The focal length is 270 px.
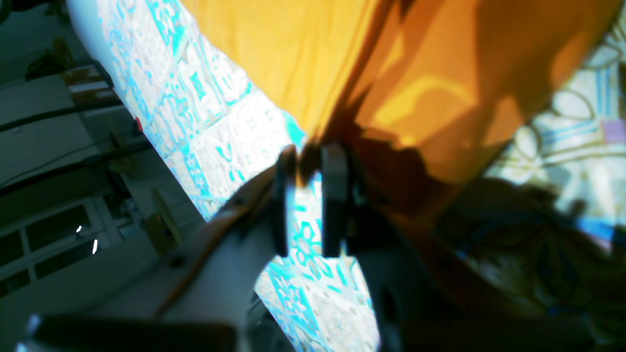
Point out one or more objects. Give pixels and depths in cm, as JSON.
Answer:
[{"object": "T-shirt", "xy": [430, 83], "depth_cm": 9.1}]

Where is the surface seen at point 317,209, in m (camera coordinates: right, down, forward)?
(0.000, 0.024, 0.207)

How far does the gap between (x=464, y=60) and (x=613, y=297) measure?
0.301ft

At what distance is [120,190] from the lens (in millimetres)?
2795

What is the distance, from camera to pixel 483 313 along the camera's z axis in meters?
0.050

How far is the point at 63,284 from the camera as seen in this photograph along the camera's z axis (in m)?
1.770

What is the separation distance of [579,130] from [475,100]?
0.029 meters

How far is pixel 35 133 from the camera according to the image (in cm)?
262.4

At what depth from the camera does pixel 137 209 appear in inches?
96.58

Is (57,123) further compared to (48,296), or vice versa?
(57,123)

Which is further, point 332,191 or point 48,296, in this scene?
point 48,296

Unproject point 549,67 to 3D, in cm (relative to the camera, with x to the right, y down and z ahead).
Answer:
(6.6, -3.1, 7.4)

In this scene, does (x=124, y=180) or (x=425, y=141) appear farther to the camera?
(x=124, y=180)

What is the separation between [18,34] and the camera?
2709mm

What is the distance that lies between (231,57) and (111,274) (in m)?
2.291

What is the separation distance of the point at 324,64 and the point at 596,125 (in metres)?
0.104

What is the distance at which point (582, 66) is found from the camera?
0.071 m

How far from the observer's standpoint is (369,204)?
0.275 ft
